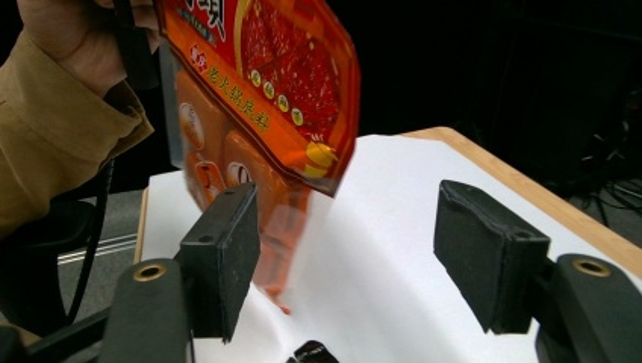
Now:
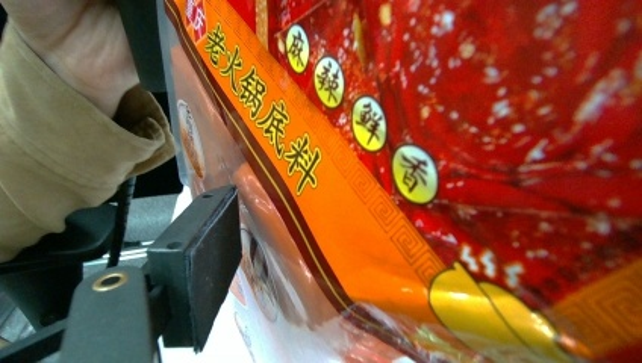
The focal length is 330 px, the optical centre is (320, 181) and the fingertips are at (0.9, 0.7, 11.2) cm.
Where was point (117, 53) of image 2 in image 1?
[111, 63]
